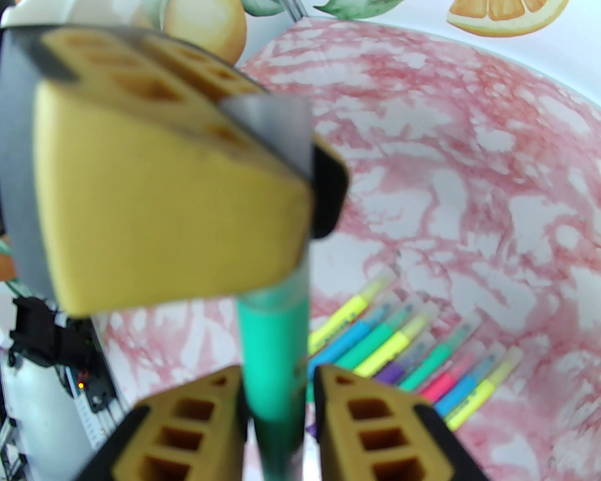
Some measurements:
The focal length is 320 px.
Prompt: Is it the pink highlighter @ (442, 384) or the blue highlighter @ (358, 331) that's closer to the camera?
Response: The pink highlighter

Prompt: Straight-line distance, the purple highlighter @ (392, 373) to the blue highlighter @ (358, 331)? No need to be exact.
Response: Around 5cm

